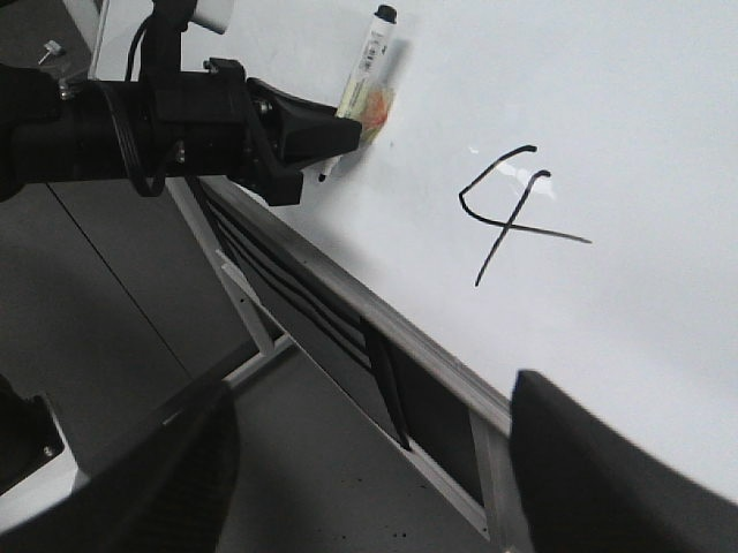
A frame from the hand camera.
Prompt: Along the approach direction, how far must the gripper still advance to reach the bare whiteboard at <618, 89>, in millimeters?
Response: 197

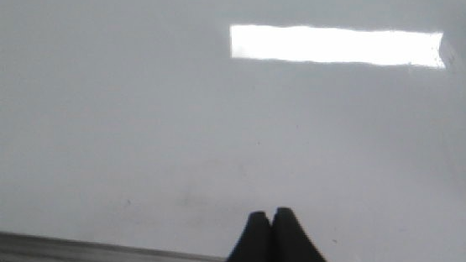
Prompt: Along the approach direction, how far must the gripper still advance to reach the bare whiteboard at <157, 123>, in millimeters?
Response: 154

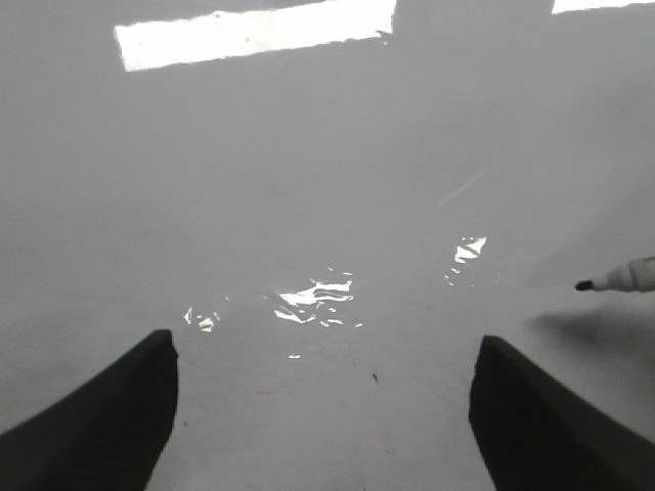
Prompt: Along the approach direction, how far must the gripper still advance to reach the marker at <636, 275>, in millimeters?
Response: 115

